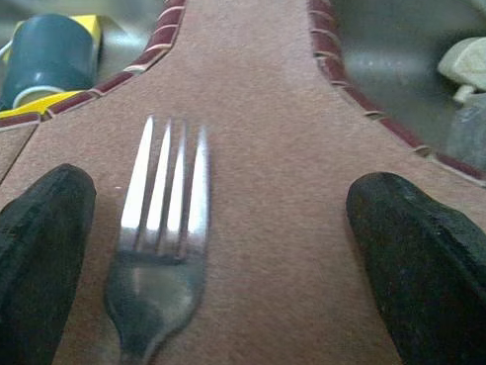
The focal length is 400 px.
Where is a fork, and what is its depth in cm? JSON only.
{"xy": [154, 287], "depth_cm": 9.5}
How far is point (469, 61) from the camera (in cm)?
37.4
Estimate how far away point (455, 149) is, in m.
0.34
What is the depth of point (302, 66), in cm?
16.0
